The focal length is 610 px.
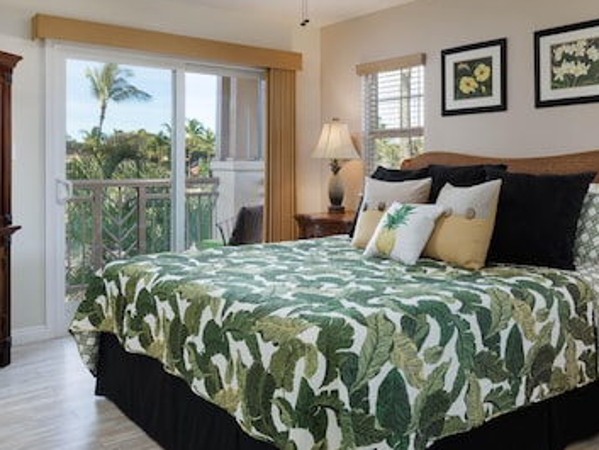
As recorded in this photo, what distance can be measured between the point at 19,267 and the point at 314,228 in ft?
6.66

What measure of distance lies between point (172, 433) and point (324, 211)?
10.1 feet

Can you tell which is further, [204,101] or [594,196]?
[204,101]

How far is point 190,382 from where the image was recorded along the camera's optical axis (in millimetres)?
2326

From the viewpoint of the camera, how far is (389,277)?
2.49 m

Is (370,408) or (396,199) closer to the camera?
(370,408)

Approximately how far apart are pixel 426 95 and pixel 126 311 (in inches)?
107

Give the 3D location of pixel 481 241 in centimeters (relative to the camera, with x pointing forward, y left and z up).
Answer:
(276, -84, -8)

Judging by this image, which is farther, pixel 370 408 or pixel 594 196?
pixel 594 196

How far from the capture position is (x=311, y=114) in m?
5.55

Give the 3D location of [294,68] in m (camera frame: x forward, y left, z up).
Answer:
(5.33, 0.04, 1.36)

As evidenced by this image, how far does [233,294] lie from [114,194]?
293 cm

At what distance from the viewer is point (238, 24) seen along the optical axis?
5.13m

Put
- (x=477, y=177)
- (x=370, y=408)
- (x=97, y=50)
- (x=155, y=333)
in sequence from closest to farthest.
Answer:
1. (x=370, y=408)
2. (x=155, y=333)
3. (x=477, y=177)
4. (x=97, y=50)

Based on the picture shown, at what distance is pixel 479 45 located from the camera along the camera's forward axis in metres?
4.02

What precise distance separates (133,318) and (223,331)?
2.65 ft

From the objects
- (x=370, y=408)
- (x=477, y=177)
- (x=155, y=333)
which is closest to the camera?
(x=370, y=408)

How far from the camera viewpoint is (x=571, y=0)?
3.46m

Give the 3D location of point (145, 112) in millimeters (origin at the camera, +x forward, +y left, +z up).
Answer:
(4882, 1175, 871)

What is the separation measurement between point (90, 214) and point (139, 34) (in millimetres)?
1385

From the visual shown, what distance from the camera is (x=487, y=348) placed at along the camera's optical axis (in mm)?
2079

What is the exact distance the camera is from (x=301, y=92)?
5501 millimetres

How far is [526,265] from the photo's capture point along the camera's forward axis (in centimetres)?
279
